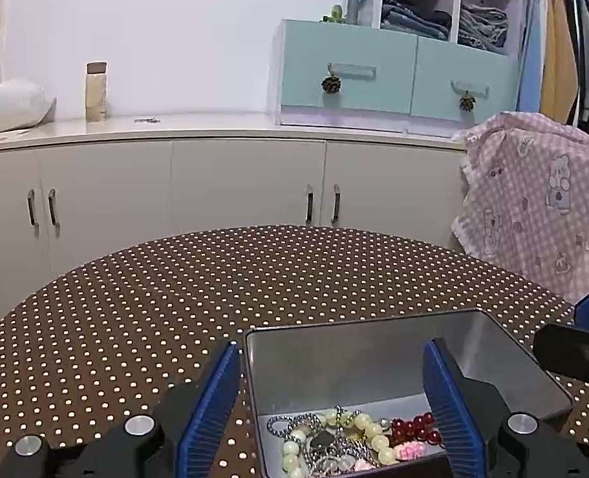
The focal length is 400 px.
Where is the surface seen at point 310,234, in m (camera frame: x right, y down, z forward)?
(0.019, -0.005, 0.488)

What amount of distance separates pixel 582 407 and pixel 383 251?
28.1cm

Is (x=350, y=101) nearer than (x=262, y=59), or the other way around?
(x=350, y=101)

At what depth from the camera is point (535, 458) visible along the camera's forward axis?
58 millimetres

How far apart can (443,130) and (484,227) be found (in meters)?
0.310

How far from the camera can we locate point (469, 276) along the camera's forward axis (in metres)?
0.399

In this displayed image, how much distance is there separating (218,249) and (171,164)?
579mm

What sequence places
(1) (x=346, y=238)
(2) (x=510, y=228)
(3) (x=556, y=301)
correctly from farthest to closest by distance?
(2) (x=510, y=228)
(1) (x=346, y=238)
(3) (x=556, y=301)

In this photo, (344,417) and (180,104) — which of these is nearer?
(344,417)

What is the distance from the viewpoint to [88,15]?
44.41 inches

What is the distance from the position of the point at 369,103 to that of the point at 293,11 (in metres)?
0.505

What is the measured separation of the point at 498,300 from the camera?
35.0 cm

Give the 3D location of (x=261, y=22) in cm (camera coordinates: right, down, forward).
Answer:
(-12.7, -74.3, 122.7)

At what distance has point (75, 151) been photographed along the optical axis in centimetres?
88.2

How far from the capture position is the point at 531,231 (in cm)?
85.7

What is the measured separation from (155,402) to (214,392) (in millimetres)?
160

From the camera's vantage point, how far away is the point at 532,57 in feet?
3.203

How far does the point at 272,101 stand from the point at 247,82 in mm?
238

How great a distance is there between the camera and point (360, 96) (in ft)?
3.369

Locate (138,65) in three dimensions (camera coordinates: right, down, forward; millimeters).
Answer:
(-557, -603, 1228)

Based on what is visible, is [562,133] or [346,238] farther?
[562,133]

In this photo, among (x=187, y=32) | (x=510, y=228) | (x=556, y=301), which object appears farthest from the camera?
(x=187, y=32)

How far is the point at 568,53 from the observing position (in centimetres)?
93.9
